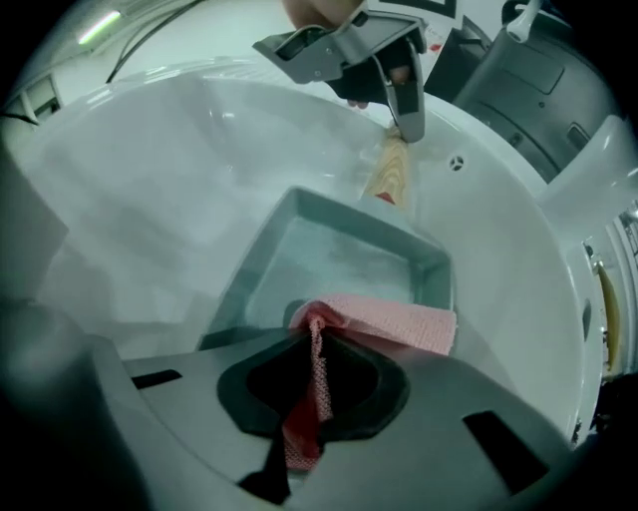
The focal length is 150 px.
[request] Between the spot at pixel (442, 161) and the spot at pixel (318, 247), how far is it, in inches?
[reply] 6.7 inches
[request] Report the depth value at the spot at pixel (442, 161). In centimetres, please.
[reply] 12.4 centimetres
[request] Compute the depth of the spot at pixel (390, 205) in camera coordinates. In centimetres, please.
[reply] 12.5 centimetres
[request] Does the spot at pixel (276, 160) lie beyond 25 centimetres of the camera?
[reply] no
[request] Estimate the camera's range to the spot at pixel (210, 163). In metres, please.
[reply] 0.149 metres
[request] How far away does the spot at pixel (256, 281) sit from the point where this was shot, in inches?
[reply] 4.6 inches
